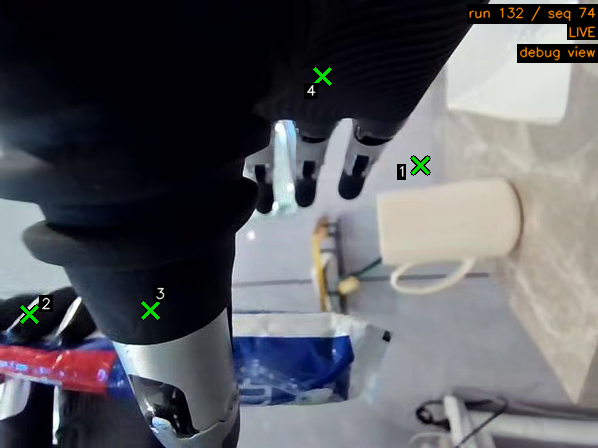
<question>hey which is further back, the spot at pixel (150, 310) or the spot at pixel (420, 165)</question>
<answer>the spot at pixel (420, 165)</answer>
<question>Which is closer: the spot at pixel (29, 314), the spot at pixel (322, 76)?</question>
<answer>the spot at pixel (322, 76)</answer>
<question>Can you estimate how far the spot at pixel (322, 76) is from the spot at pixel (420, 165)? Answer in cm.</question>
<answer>60.2cm</answer>
